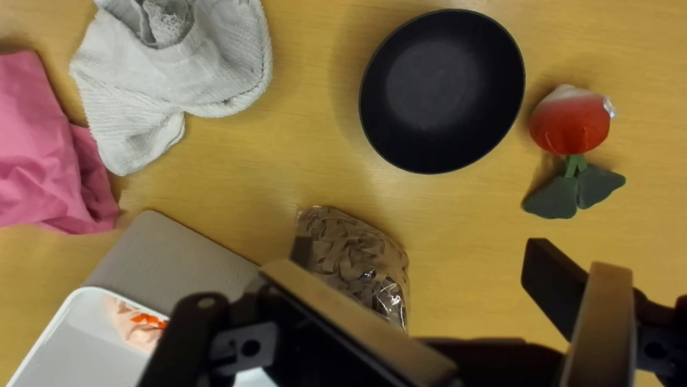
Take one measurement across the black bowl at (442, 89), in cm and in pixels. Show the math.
Physical size ≈ 16.8 cm
Edges: (360, 91), (523, 91)
Size in pixels = 523 − 360 = 163 px
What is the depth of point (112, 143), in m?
0.440
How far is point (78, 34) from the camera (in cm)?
40.6
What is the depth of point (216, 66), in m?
0.355
